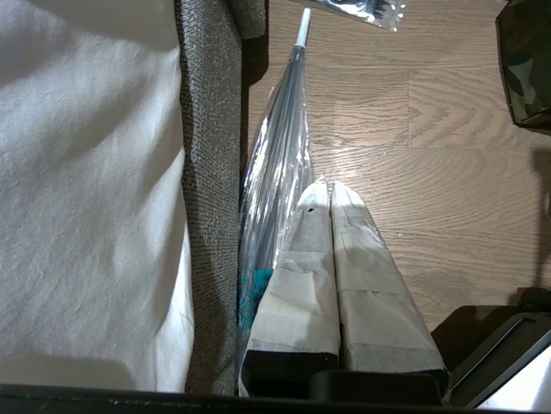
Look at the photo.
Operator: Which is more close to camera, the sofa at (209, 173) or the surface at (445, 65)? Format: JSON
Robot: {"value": "sofa at (209, 173)"}
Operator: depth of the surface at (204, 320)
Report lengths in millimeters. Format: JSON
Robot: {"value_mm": 338}
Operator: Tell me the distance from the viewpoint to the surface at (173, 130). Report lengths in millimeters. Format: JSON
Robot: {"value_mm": 268}
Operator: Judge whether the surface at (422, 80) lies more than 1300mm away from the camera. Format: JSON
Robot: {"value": false}
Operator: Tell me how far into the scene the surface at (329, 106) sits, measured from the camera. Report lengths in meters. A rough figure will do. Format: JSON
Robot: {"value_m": 0.61}
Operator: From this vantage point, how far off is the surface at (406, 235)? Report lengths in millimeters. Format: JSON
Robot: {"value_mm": 580}
